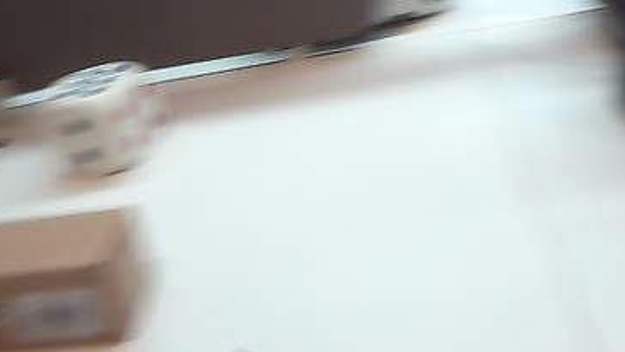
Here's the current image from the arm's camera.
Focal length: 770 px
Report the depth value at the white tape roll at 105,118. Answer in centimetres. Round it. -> 71 cm.
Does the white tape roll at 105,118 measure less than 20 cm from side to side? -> Yep.
